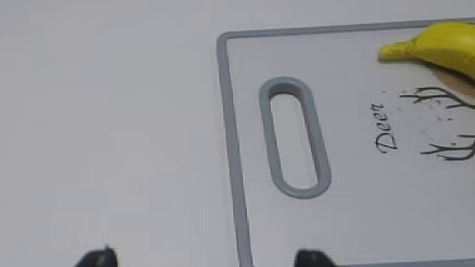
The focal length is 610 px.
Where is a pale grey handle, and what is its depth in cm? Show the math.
Pixel: (280, 85)
Opposite edges: (266, 144), (319, 131)
Apparent size = √((319 - 266)² + (144 - 131)²) = 55 px
Real size ≈ 4.0 cm
Depth = focal length × real size / apparent size = 610 × 4.0 / 55 = 44.4 cm
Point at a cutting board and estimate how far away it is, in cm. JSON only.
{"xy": [421, 192], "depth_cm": 40.5}
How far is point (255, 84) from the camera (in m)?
0.481
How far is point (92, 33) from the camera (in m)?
0.538
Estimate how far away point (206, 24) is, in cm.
53.7
